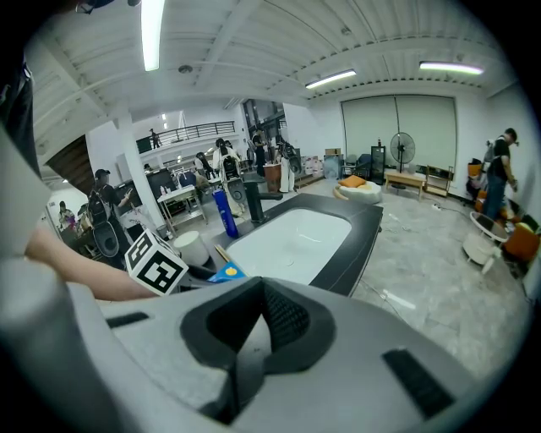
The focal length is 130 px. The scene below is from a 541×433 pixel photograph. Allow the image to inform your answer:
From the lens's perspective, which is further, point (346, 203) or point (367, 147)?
point (367, 147)

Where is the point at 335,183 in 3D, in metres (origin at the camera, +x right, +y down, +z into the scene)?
(2.039, -0.929, 3.359)

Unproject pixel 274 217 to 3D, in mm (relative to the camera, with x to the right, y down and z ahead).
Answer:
(43, 8, 575)

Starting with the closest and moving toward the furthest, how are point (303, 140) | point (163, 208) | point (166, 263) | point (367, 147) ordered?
point (166, 263), point (163, 208), point (367, 147), point (303, 140)

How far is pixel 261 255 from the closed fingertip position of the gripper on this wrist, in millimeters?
313

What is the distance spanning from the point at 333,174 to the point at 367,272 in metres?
3.605

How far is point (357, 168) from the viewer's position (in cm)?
296.8

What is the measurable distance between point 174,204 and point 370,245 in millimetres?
3276

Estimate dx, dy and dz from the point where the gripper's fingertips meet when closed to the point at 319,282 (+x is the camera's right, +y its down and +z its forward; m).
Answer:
(0.131, 0.096, 0.149)

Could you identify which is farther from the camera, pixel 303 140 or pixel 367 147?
pixel 303 140

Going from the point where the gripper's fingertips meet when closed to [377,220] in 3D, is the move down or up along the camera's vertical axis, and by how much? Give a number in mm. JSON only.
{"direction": "up", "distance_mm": 36}

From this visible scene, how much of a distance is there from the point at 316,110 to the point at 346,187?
3.392 m

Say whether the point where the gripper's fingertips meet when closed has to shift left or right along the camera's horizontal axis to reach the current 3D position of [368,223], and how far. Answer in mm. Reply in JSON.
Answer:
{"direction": "right", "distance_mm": 391}

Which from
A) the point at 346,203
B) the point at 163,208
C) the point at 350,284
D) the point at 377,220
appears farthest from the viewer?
the point at 163,208

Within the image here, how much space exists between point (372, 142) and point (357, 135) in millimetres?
533

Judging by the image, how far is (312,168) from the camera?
402.5 centimetres

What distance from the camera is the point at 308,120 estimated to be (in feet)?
12.976

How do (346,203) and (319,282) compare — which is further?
(346,203)

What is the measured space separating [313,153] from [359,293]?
4.799m

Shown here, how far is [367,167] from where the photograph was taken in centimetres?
280.4

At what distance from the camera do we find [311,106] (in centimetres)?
361.0

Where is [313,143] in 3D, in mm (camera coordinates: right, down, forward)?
(1817, -2725, 4234)

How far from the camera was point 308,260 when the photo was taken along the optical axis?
1.178 ft

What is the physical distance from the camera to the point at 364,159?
2962mm

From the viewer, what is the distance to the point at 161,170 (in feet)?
6.837

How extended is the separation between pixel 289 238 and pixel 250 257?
16.8 centimetres

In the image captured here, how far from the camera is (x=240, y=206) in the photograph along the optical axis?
2533mm
